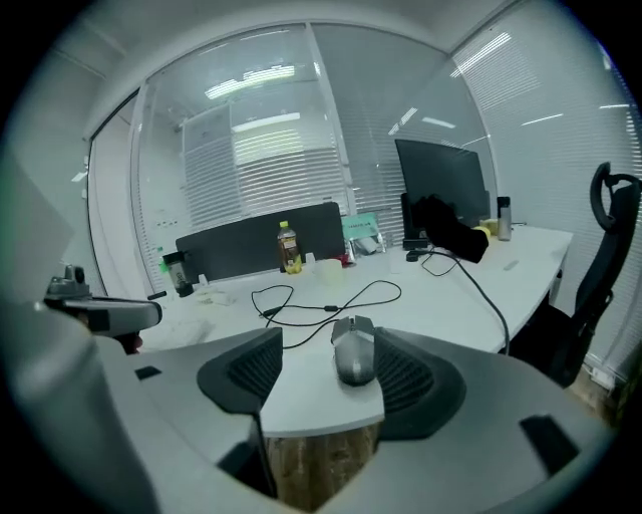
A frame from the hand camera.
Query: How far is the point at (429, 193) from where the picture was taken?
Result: approximately 0.530 m
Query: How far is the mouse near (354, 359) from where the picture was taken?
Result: approximately 0.154 m
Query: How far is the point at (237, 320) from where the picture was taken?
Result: approximately 0.317 m
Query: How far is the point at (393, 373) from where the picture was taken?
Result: approximately 0.063 m
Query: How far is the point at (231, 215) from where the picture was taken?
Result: approximately 0.639 m
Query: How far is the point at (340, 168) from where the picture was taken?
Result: approximately 0.632 m
